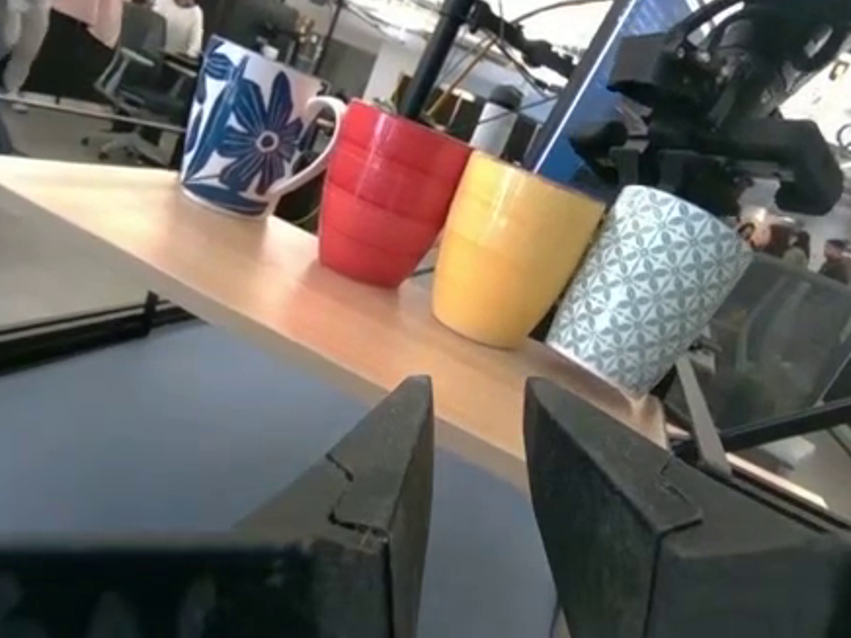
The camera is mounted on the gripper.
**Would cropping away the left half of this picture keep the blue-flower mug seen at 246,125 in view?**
no

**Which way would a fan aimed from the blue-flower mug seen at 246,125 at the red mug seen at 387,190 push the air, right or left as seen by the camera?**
right

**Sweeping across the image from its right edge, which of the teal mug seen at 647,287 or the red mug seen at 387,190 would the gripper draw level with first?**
the teal mug

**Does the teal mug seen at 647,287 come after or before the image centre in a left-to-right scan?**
after

